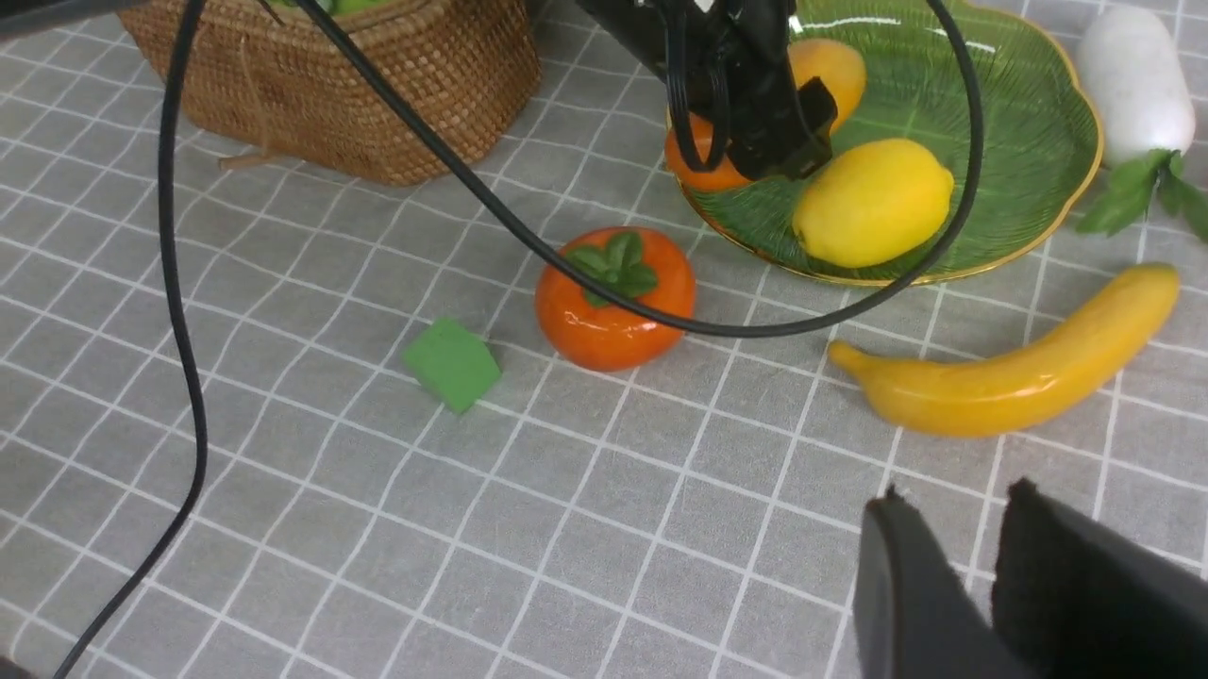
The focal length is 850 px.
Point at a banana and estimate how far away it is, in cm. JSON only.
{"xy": [1019, 368], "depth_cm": 41.7}
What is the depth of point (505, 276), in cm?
52.9
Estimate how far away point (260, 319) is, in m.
0.534
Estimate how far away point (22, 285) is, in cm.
57.6
